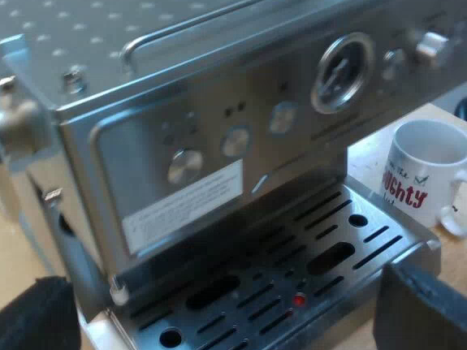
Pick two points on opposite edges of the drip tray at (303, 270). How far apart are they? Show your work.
True size ≈ 12.3 cm
Edges: (248, 234), (314, 344)
Size in the image = √((314 - 248)² + (344 - 234)²) = 128 px
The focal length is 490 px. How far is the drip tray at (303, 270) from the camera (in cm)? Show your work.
Depth = focal length · true size / size in the image = 490 · 12.3 / 128 = 47.1 cm
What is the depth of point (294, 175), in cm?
28.8
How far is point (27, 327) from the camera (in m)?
0.091
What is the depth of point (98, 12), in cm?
24.2
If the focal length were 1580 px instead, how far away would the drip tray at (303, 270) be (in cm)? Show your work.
Depth = focal length · true size / size in the image = 1580 · 12.3 / 128 = 151.8 cm
